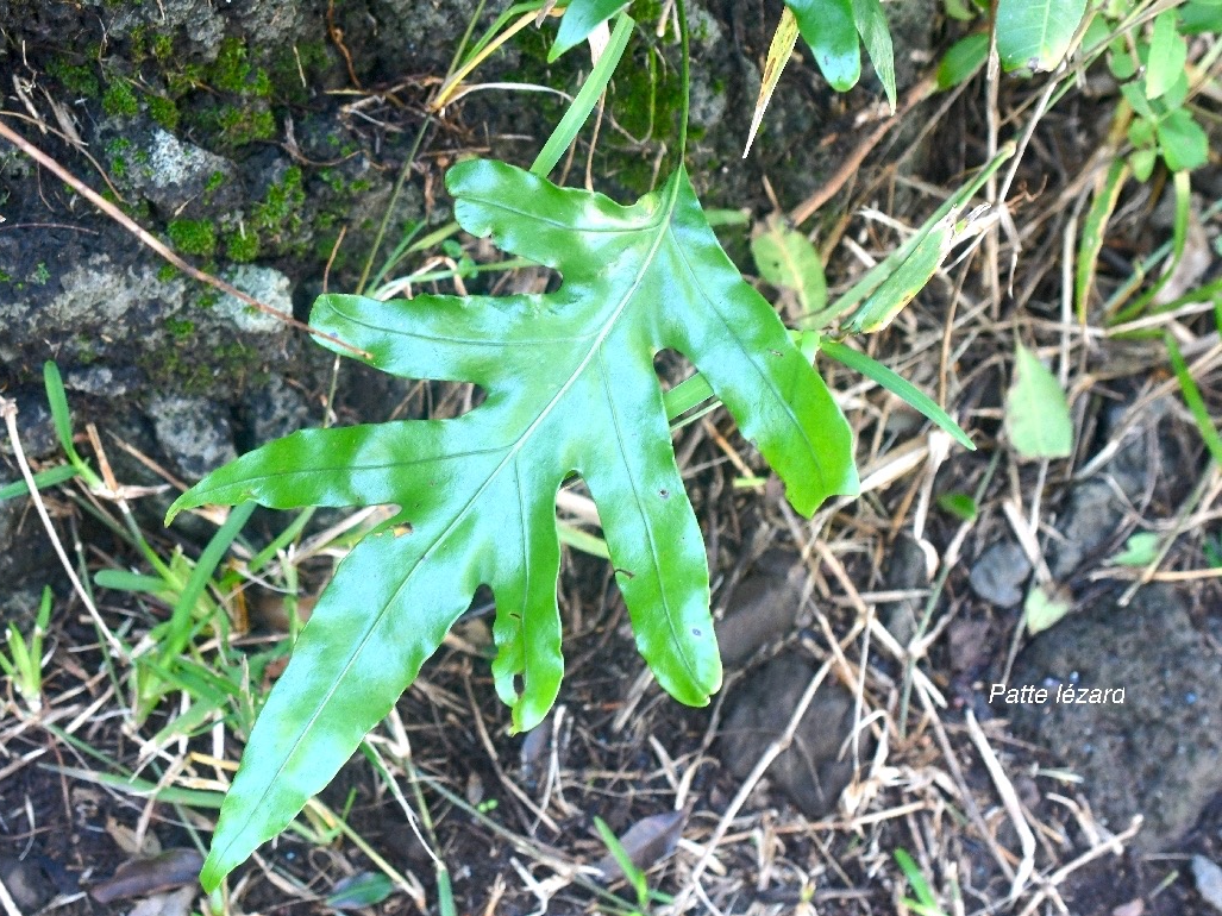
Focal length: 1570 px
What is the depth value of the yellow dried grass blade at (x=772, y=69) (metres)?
0.62 m
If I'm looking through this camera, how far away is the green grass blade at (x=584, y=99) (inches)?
25 in
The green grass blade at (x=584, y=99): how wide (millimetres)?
8 mm
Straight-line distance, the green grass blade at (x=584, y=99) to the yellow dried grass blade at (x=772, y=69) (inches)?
3 in
